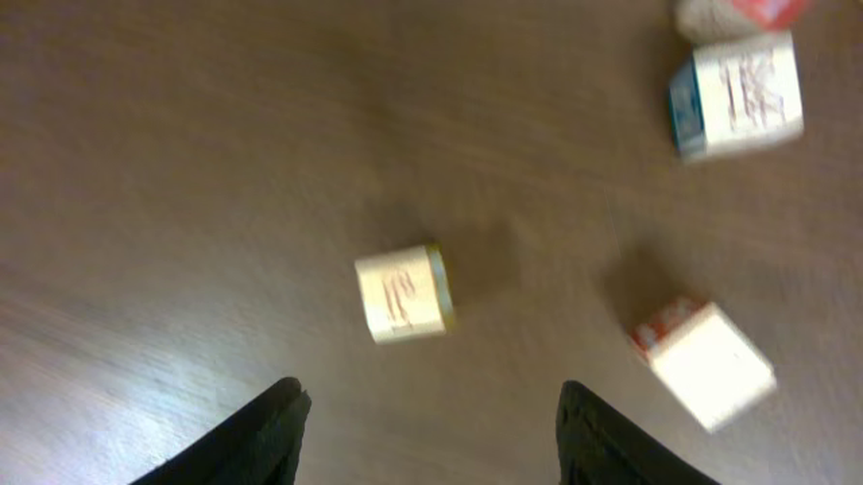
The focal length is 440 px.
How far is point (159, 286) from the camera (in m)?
0.23
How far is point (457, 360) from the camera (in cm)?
20.1
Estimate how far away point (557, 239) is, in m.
0.19
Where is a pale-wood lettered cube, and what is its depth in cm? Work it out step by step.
Location: (402, 276)
Opposite edges: (396, 252), (414, 335)
Apparent span = sqrt((414 - 396)**2 + (335 - 252)**2) = 85 px
True span ~ 3.5 cm
Depth = focal length * true span / apparent span = 440 * 3.5 / 85 = 18.1 cm
